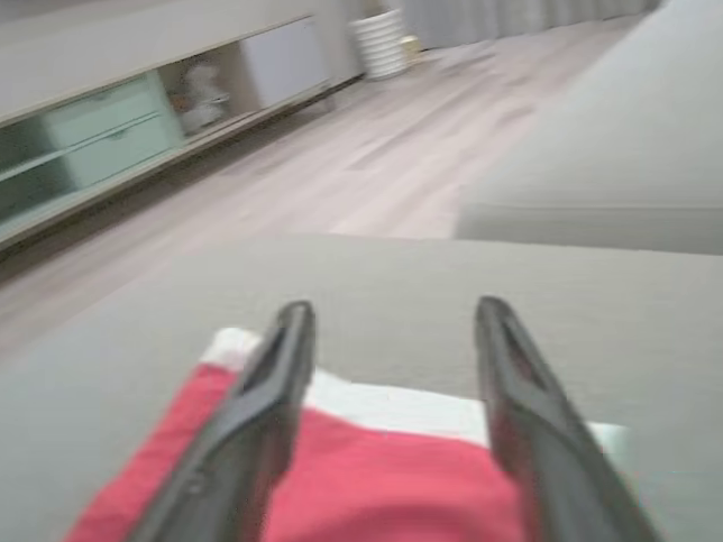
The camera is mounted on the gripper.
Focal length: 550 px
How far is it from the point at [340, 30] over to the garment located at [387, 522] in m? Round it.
It comes to 3.6 meters.
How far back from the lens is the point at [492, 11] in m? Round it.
Looks like 3.7 meters.
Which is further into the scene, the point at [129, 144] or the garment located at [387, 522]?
the point at [129, 144]
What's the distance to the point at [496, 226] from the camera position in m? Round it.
Roughly 0.6 meters from the viewpoint.
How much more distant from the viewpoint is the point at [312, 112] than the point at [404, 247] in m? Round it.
It's 2.7 meters deeper.
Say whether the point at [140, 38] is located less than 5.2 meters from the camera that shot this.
Yes
